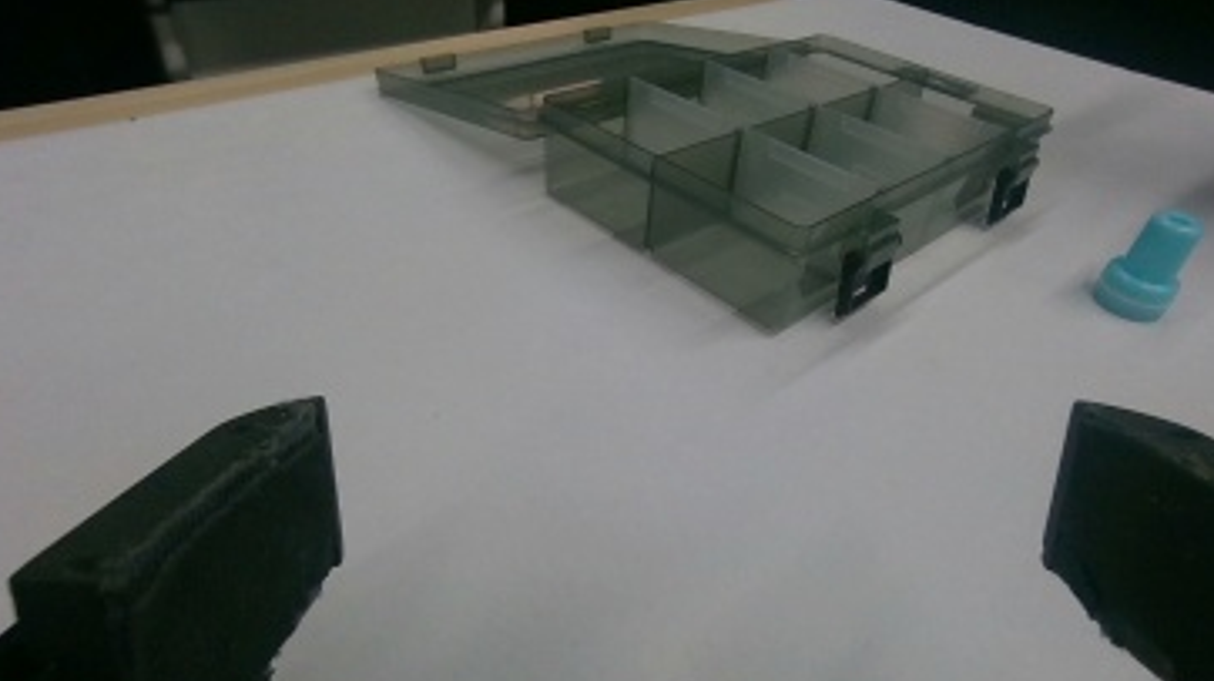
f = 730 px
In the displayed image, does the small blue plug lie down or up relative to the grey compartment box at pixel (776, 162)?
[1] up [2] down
2
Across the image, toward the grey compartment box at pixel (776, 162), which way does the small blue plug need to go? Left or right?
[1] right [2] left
2
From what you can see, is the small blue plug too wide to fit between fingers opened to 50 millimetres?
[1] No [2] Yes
1
